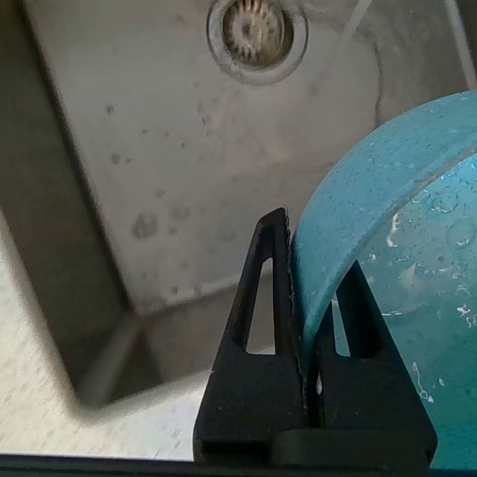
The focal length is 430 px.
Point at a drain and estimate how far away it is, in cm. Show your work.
Pixel: (257, 32)
Opposite edges: (209, 42), (306, 42)
Apparent span = 306 - 209 = 97 px
Real span: about 11.8 cm
Distance from the camera = focal length * real span / apparent span = 430 * 11.8 / 97 = 52.3 cm
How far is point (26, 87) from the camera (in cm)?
41.7
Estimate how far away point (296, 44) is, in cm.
51.9
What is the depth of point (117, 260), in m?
0.500
